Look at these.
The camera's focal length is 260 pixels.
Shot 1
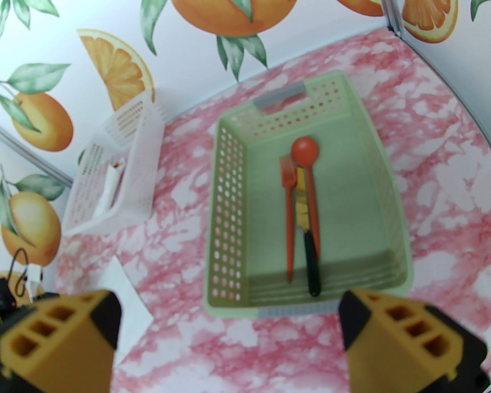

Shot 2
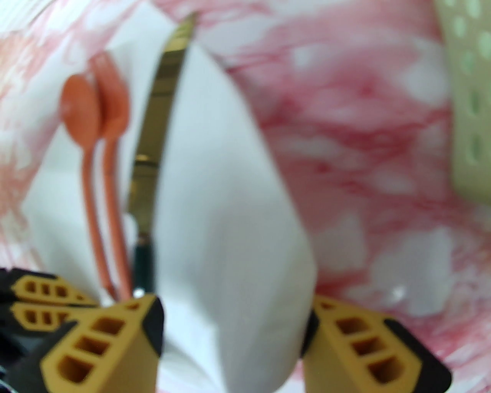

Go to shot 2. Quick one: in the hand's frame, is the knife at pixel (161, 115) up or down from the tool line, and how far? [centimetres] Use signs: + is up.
6
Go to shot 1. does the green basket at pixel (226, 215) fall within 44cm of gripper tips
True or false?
true
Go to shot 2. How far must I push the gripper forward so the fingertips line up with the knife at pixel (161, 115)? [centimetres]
6
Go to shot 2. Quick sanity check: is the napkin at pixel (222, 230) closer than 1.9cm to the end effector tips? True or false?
false
